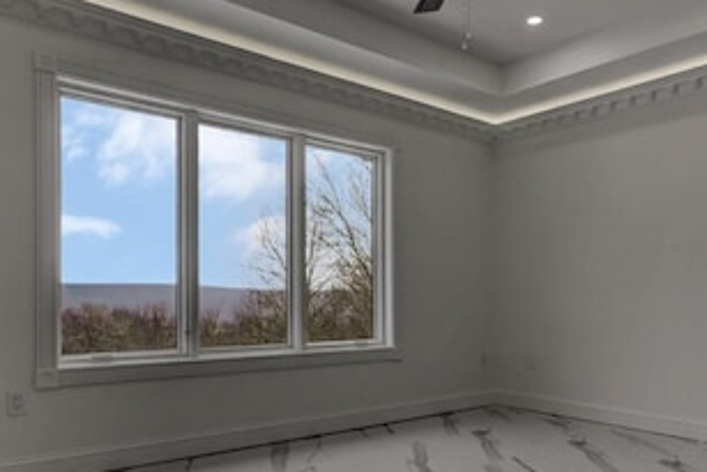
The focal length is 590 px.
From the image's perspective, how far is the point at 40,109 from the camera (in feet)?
11.4

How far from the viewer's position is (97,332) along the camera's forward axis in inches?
143

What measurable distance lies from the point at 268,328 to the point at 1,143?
6.32 ft

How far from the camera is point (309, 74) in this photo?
14.3 ft

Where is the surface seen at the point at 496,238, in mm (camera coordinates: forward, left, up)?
(5461, -1356, -43)

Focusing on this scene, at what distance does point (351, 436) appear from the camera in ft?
13.8

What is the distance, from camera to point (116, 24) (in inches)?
144

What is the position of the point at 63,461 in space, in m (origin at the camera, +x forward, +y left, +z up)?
(3.30, 1.58, -1.26)

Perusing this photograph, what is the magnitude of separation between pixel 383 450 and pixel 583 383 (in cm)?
190

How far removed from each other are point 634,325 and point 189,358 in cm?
323

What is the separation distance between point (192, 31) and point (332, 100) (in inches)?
44.6

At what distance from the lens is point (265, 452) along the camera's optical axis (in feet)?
12.4

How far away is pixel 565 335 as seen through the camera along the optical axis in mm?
4789

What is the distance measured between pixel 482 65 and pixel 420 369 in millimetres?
2535

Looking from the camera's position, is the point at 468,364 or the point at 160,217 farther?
the point at 468,364

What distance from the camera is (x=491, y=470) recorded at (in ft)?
10.7

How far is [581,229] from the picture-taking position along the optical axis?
477cm

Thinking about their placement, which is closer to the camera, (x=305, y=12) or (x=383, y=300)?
(x=305, y=12)

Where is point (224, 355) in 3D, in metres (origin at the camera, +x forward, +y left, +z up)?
(3.99, 0.84, -0.82)

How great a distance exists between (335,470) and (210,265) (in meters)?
1.61

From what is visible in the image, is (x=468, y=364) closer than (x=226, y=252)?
No
